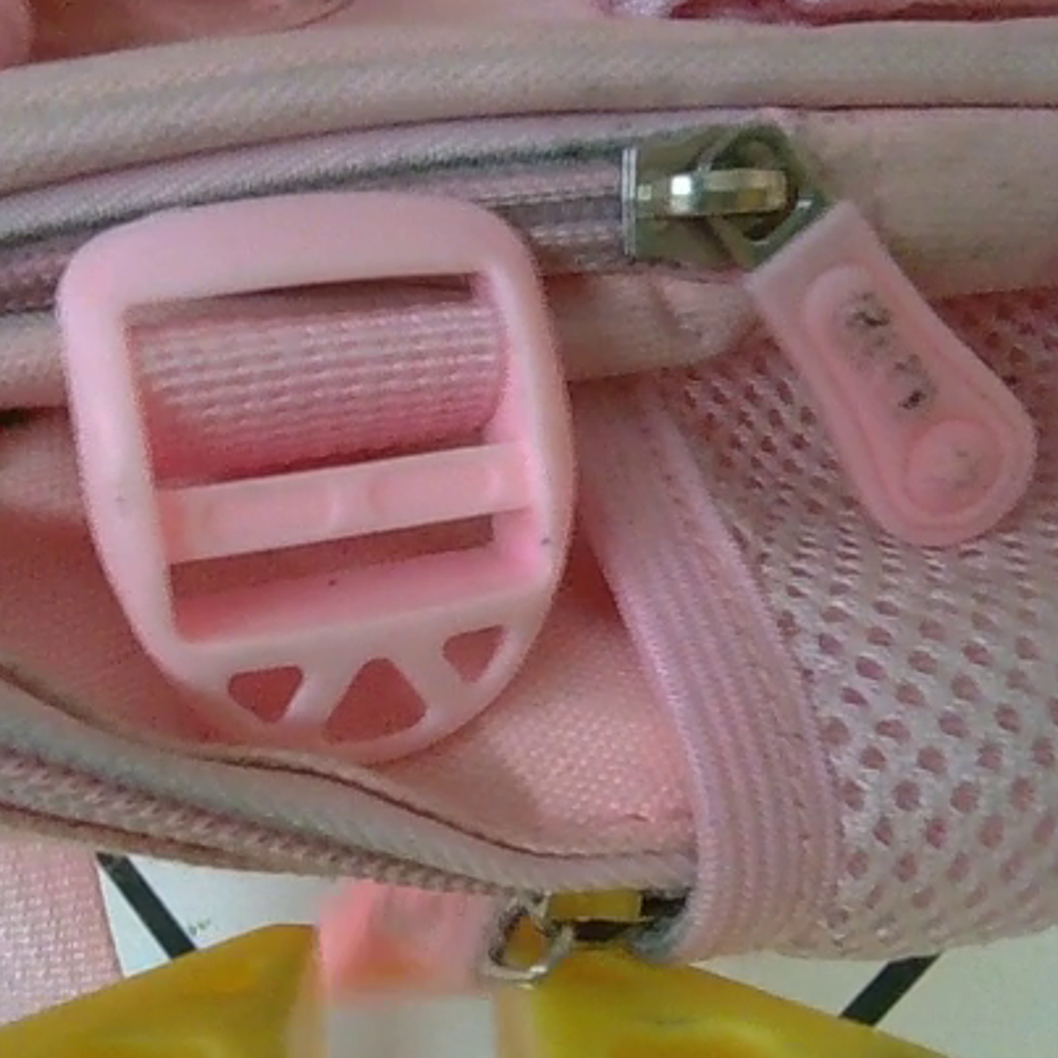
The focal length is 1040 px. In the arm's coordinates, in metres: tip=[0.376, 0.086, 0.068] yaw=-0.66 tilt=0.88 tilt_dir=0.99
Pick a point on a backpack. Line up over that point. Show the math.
Backpack: at (909, 662)
Going straight down, the gripper lands at: (446, 998)
Error right in the image ≈ 0.039 m
Error up in the image ≈ 0.019 m
Image right, in the arm's axes = (cos(yaw), sin(yaw)) = (cos(-0.66), sin(-0.66)) = (0.790, -0.613)
Image up, in the arm's axes = (-sin(yaw), cos(yaw)) = (0.613, 0.790)
Move = error right × image right + error up × image up = 0.039 × (0.790, -0.613) + 0.019 × (0.613, 0.790) = (0.042, -0.009) m
Goal = tip + move = (0.376, 0.086) + (0.042, -0.009) = (0.418, 0.077) m
Distance to move = √(0.042² + (-0.009)²) = 0.043 m
Lined up before the move (within 0.02 m)? 0.043 ≥ 0.02, so no
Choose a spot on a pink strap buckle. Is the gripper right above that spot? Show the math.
Pink strap buckle: at (318, 476)
Going straight down, the gripper lands at: (446, 998)
Error right in the image ≈ -0.001 m
Error up in the image ≈ 0.029 m
Image right, in the arm's axes = (cos(yaw), sin(yaw)) = (cos(-0.66), sin(-0.66)) = (0.790, -0.613)
Image up, in the arm's axes = (-sin(yaw), cos(yaw)) = (0.613, 0.790)
Move = error right × image right + error up × image up = -0.001 × (0.790, -0.613) + 0.029 × (0.613, 0.790) = (0.017, 0.024) m
Goal = tip + move = (0.376, 0.086) + (0.017, 0.024) = (0.393, 0.110) m
Distance to move = √(0.017² + 0.024²) = 0.029 m
Lined up (within 0.02 m)? 0.029 ≥ 0.02, so no
